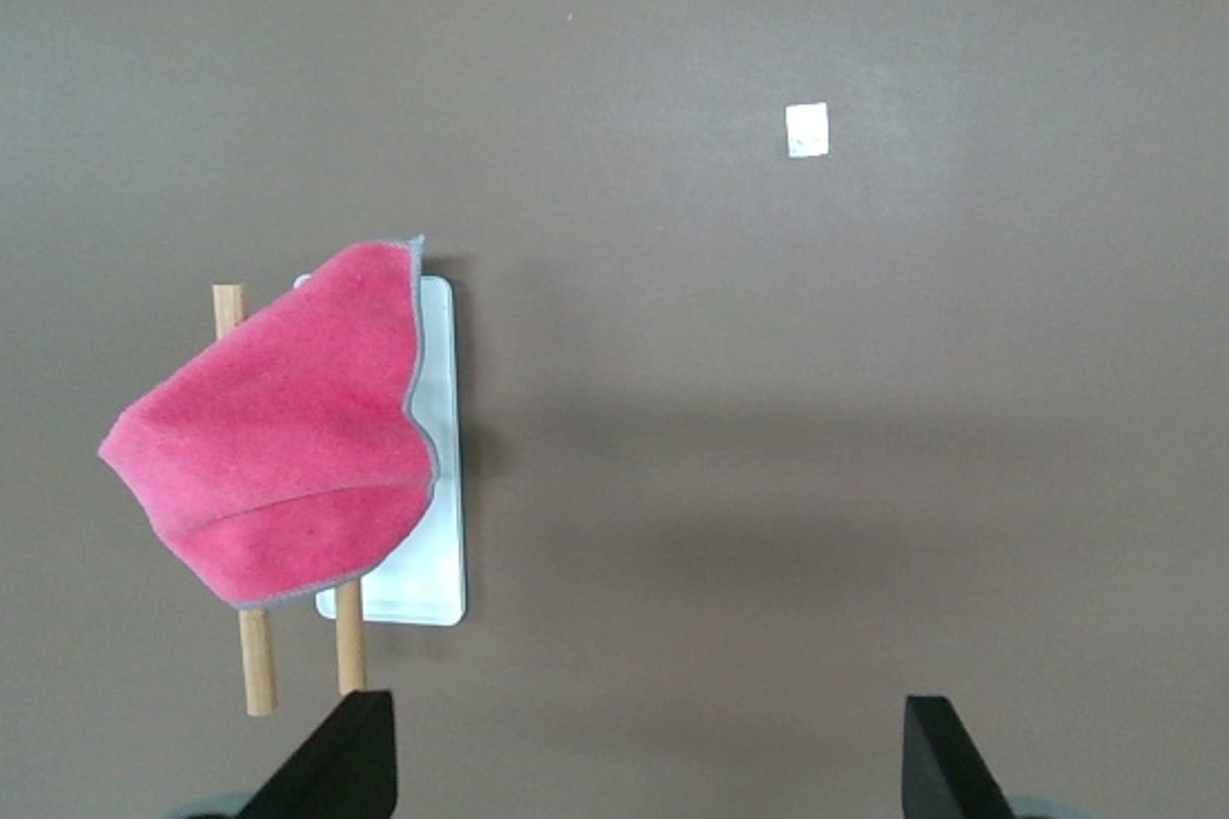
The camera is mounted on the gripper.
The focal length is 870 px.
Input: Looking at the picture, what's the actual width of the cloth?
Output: approx. 15.6 centimetres
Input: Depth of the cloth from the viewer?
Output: approx. 43.8 centimetres
